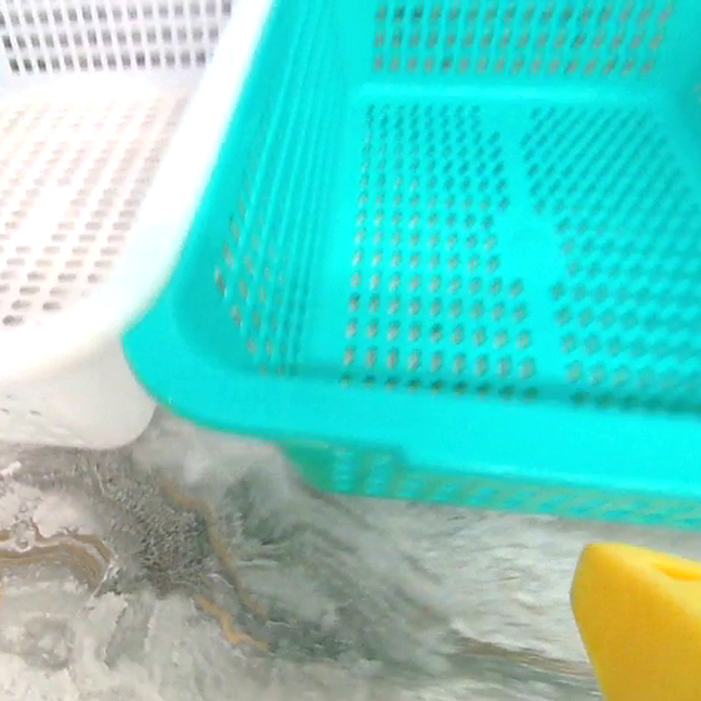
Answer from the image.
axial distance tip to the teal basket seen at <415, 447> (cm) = 2
